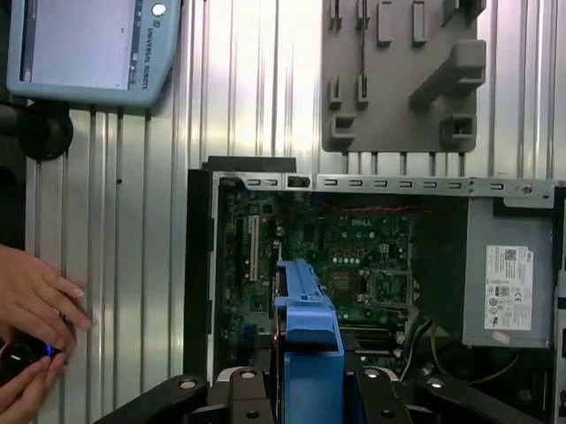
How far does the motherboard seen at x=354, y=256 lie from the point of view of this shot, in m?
0.467
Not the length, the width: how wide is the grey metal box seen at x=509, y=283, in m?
0.147
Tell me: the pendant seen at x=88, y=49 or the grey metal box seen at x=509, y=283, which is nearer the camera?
grey metal box
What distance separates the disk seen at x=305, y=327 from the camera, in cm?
12.8
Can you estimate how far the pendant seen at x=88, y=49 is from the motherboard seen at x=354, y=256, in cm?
45.2
